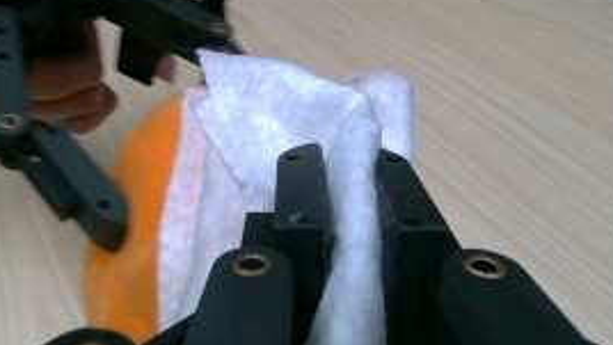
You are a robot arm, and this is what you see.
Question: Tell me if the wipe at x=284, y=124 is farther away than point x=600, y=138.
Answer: Nope.

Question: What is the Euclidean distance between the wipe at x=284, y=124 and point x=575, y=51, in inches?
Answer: I'd say 14.3 in.

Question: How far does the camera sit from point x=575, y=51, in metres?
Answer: It's 0.393 m away.

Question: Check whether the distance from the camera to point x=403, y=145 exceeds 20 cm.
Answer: Nope.

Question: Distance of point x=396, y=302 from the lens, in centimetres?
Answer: That's 7.7 cm.

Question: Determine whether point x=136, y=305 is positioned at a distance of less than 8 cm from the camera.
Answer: Nope.

